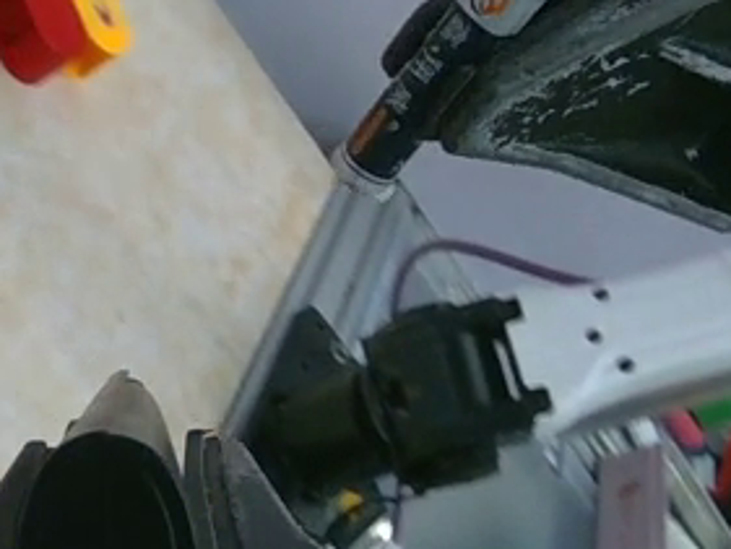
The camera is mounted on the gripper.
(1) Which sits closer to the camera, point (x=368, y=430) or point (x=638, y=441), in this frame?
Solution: Point (x=368, y=430)
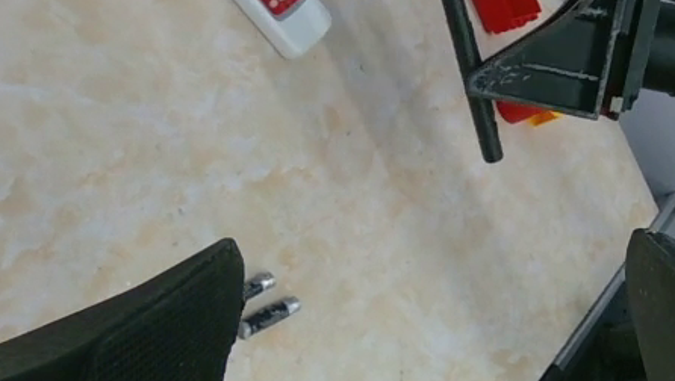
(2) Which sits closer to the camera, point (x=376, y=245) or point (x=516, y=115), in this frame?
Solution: Point (x=376, y=245)
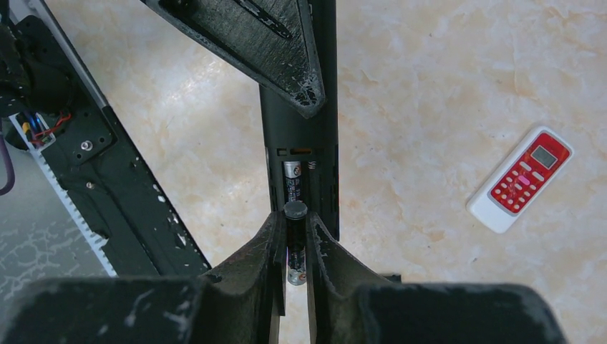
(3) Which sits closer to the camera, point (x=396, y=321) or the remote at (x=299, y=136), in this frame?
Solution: Point (x=396, y=321)
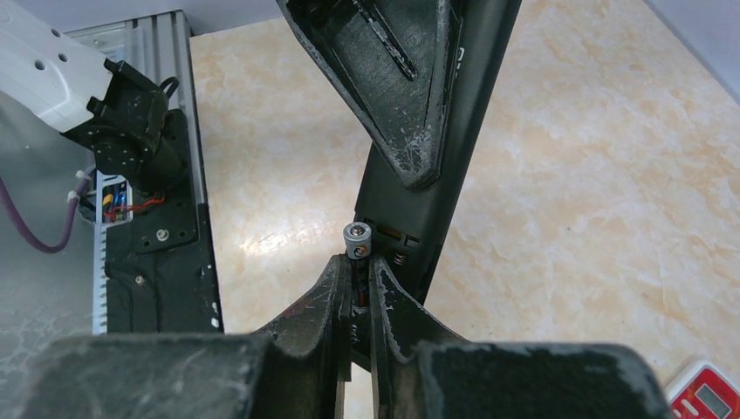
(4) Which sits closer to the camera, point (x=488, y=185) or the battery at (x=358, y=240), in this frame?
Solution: The battery at (x=358, y=240)
